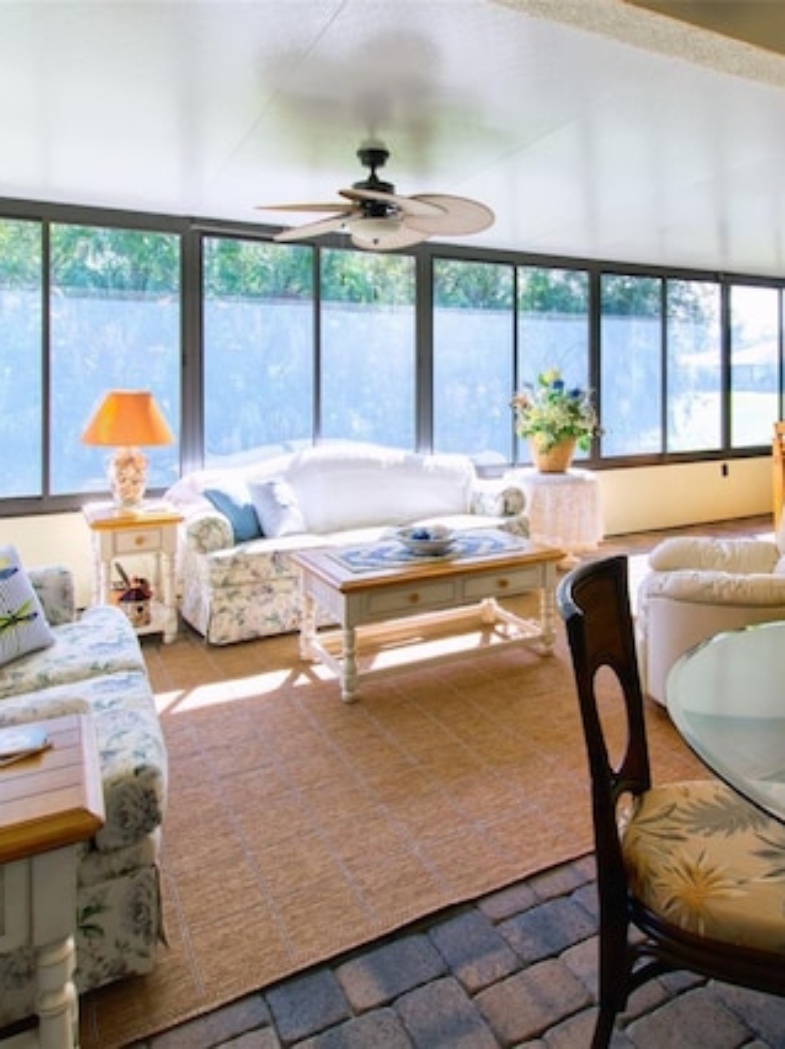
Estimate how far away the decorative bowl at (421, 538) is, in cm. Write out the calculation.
Edges: (397, 540), (454, 538)
Physical size ≈ 28.7 cm
Apparent size = √((454 − 397)² + (540 − 538)²) = 57 px
Focal length ≈ 800 px
Depth = focal length × physical size / apparent size = 800 × 28.7 / 57 = 402.8 cm
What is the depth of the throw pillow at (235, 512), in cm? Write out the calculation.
Edges: (219, 488), (252, 541)
Physical size ≈ 37.3 cm
Apparent size = √((252 − 219)² + (541 − 488)²) = 62 px
Depth = focal length × physical size / apparent size = 800 × 37.3 / 62 = 481.3 cm
